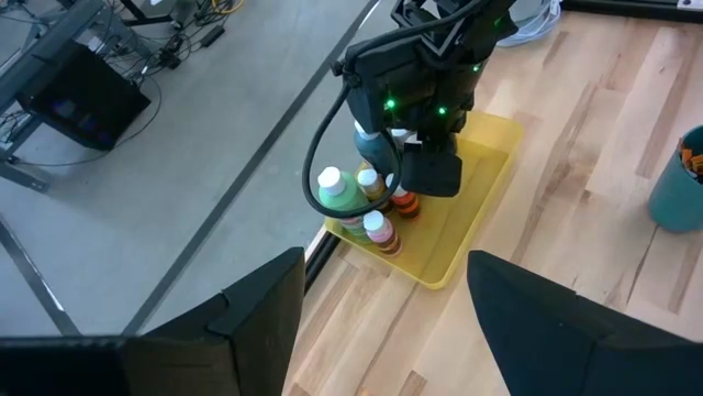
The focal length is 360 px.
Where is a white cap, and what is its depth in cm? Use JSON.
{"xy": [331, 180], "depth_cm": 40.7}
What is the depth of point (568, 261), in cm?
44.2
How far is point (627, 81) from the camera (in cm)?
52.0
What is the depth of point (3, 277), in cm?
210.3
